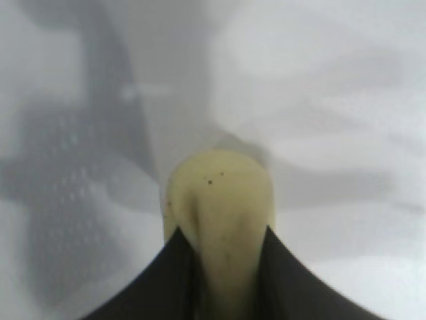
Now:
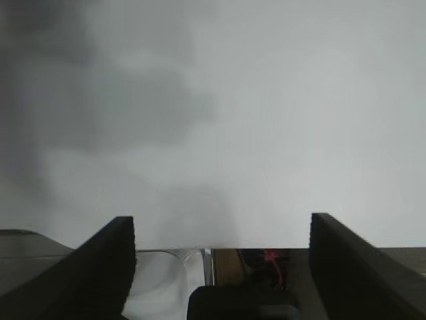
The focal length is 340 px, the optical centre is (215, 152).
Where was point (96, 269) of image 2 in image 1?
on the gripper
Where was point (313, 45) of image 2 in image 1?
out of view
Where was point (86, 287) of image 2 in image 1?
on the gripper
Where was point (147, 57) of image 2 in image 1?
out of view
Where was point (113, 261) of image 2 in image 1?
on the gripper
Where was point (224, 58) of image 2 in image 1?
out of view
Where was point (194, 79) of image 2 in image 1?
out of view
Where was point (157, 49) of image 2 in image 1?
out of view
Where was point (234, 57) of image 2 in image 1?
out of view
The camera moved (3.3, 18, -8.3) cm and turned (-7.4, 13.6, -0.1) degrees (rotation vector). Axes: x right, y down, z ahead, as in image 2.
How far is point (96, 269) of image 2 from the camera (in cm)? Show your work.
Same point in image 1: it moves with the camera, so can't triangulate
Estimated depth ~ 8.9 cm
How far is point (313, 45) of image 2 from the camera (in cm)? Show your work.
Same point in image 1: out of view, so can't triangulate
Estimated depth ~ 26.7 cm
